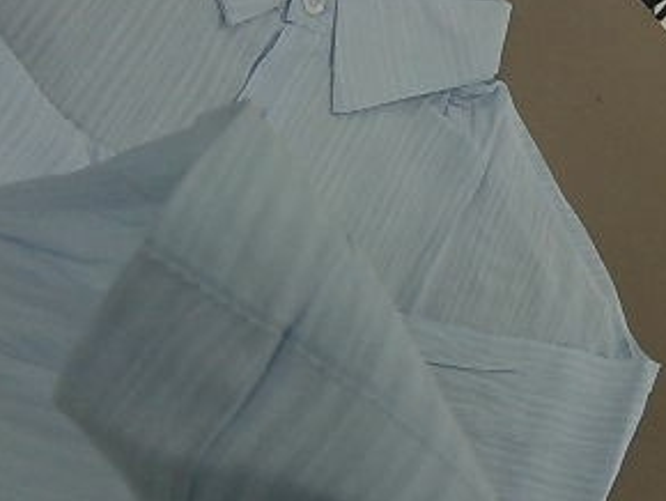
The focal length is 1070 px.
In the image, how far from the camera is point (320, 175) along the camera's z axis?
496 millimetres

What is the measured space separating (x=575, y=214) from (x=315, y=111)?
0.579ft

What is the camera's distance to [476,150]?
55.0 centimetres

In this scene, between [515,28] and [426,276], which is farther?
[515,28]

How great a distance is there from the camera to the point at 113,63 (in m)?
0.44

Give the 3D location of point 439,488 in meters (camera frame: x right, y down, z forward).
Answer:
(0.022, 0.048, 0.219)

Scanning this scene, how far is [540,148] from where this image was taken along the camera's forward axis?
0.58 m

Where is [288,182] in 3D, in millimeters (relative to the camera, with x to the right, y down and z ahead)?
(-10, -16, 254)

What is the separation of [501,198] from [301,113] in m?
0.13

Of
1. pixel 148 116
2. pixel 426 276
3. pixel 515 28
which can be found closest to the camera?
pixel 148 116

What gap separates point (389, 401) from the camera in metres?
0.23

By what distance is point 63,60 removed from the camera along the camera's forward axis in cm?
43.1

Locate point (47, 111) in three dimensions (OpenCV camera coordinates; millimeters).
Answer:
(-109, -54, 424)

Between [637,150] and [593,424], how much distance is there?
16.7cm

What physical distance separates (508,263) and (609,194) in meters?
0.09

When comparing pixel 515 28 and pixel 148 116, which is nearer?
pixel 148 116

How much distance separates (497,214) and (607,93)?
11.9 centimetres

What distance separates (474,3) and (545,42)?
2.24 inches

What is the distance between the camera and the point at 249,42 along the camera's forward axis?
479mm

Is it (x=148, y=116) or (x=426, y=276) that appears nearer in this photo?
(x=148, y=116)

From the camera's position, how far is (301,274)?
241 mm

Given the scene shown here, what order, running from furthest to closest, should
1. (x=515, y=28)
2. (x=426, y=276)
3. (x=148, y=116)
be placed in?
1. (x=515, y=28)
2. (x=426, y=276)
3. (x=148, y=116)

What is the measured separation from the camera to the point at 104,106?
1.441ft
